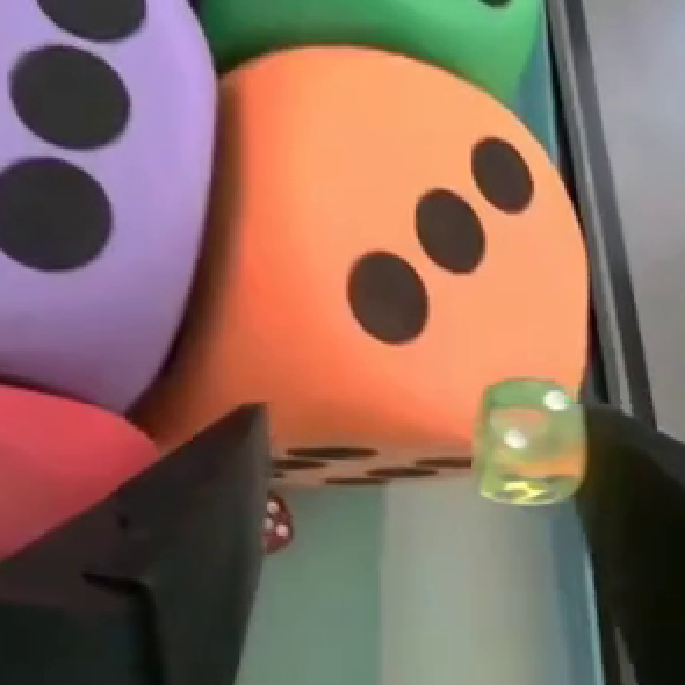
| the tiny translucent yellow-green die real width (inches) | 0.6 |
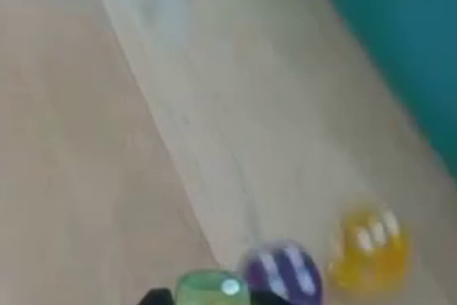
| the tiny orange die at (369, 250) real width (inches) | 0.6 |
